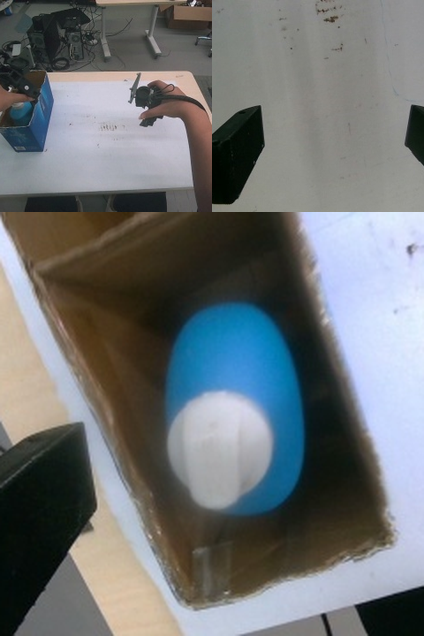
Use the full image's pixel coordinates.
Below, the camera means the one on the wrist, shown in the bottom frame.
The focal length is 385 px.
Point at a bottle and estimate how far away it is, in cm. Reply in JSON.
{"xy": [235, 412], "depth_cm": 11.2}
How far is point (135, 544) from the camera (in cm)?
36.7
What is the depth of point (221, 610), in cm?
34.8
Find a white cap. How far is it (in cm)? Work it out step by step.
Location: (219, 449)
Edges: (188, 402), (251, 486)
Apparent size = √((251 - 188)² + (486 - 402)²) = 105 px
Real size ≈ 3.2 cm
Distance from the camera = focal length × real size / apparent size = 385 × 3.2 / 105 = 11.7 cm
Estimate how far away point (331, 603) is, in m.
0.33
